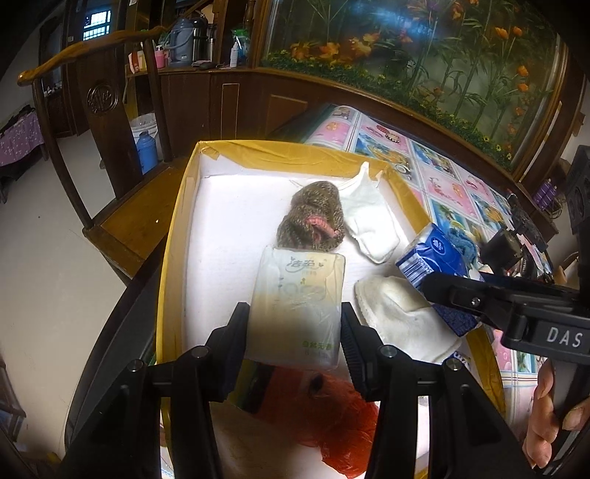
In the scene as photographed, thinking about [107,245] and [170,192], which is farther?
[170,192]

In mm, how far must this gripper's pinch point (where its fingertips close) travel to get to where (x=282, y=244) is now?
43

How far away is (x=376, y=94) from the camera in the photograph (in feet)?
3.282

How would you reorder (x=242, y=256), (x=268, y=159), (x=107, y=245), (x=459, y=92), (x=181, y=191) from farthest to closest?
(x=459, y=92) → (x=107, y=245) → (x=268, y=159) → (x=242, y=256) → (x=181, y=191)

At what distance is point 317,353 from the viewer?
0.100m

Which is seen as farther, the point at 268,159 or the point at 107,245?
the point at 107,245

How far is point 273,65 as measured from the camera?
1012 millimetres

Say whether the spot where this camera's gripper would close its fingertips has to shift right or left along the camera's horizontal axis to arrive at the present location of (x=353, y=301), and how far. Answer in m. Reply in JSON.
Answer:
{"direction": "right", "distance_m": 0.047}

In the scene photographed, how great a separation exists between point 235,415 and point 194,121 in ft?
5.085

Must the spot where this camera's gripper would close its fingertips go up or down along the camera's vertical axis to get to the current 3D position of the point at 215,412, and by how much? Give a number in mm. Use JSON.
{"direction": "down", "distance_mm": 64}

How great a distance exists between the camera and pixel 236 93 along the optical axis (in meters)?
1.099

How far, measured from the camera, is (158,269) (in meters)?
0.168

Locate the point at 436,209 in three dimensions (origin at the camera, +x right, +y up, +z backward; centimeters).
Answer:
(23.1, 6.3, -31.3)

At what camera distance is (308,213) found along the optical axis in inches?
6.23

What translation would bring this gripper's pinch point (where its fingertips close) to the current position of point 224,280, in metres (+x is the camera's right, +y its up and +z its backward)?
(-0.052, 0.010, -0.032)

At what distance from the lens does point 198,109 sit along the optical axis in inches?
44.28

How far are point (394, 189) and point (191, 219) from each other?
229 mm

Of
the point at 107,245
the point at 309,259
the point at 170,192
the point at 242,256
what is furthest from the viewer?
the point at 170,192

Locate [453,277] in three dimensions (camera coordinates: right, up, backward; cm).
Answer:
(9.3, -1.7, -10.9)

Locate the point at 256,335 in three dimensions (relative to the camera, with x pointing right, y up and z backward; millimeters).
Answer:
(-18, -42, -103)

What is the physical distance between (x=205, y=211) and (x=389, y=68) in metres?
1.331

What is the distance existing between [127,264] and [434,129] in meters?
1.463

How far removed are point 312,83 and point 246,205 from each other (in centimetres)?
118.0

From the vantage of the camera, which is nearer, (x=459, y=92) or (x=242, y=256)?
(x=242, y=256)

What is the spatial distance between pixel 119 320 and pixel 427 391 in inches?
7.84

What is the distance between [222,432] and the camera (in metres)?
0.098

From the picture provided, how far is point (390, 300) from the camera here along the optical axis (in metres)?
0.143
